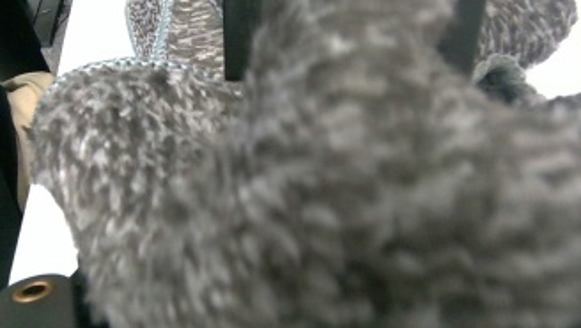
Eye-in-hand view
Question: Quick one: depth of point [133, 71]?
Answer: 2.5 inches.

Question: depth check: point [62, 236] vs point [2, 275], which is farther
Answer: The more distant is point [2, 275].

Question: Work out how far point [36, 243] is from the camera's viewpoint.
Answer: Close to 4.5 inches.

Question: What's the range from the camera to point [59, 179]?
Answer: Around 2.1 inches.

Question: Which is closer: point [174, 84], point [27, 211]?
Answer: Looks like point [174, 84].

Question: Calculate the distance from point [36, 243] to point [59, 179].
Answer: I'd say 3.1 inches.

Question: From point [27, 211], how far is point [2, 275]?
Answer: I'd say 4.1 inches.

